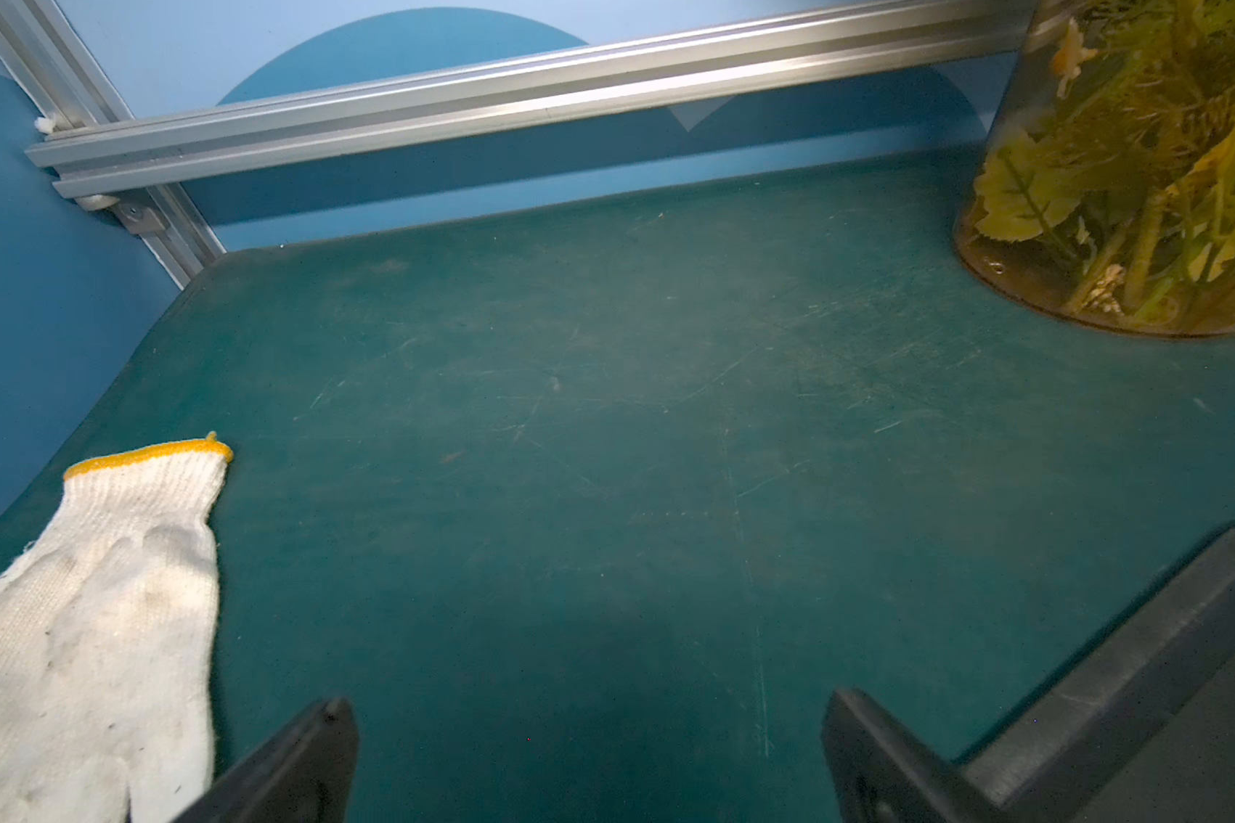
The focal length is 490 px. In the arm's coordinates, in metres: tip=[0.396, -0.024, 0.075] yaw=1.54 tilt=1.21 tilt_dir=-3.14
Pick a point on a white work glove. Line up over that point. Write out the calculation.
White work glove: at (56, 694)
Spot straight below the gripper: (616, 755)
Offset right in the picture ≈ -0.189 m
Offset up in the picture ≈ 0.019 m
Picture right, in the arm's axes = (cos(yaw), sin(yaw)) = (cos(1.54), sin(1.54)) = (0.031, 1.000)
Picture up, in the arm's axes = (-sin(yaw), cos(yaw)) = (-1.000, 0.031)
Move = offset right × picture right + offset up × picture up = -0.189 × (0.031, 1.000) + 0.019 × (-1.000, 0.031) = (-0.025, -0.188) m
New position = tip + move = (0.396, -0.024) + (-0.025, -0.188) = (0.371, -0.212) m
Length of the move = √((-0.025)² + (-0.188)²) = 0.190 m
Lined up to begin with (within 0.02 m)? 0.190 ≥ 0.02, so no
